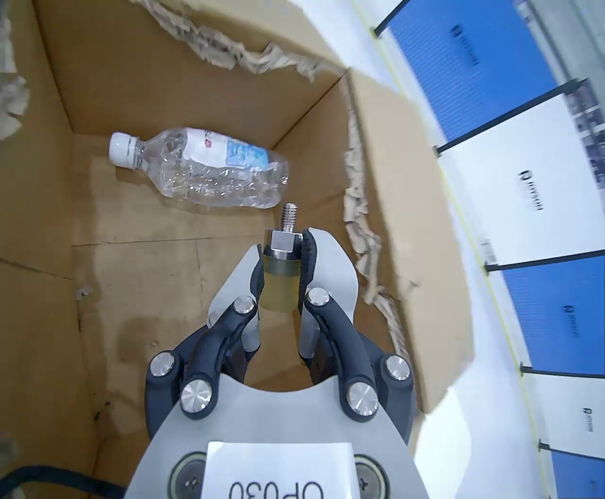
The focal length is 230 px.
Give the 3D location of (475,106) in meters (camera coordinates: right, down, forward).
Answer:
(1.754, -1.319, 1.932)

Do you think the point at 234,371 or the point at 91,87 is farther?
the point at 91,87

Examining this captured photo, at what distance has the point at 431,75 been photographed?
2.08 meters

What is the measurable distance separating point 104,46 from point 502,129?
2.85 metres

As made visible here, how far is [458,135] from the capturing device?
2134 mm

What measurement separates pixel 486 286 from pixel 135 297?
3011mm

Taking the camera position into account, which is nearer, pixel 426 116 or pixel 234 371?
pixel 234 371

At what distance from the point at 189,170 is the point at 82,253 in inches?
4.76

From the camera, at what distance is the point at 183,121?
0.24 metres

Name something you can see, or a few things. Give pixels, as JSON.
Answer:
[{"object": "crushed clear plastic bottle", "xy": [208, 170]}]

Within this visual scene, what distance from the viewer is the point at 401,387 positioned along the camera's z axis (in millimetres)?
65

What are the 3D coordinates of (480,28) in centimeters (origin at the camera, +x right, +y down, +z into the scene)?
(165.5, -186.6, 165.4)

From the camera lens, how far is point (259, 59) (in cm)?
17.6

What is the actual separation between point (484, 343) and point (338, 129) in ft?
8.83

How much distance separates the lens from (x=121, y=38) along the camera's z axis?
0.490ft

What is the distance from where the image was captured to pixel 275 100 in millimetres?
230

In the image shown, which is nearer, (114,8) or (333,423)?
(333,423)

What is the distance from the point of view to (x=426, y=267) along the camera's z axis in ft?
0.67
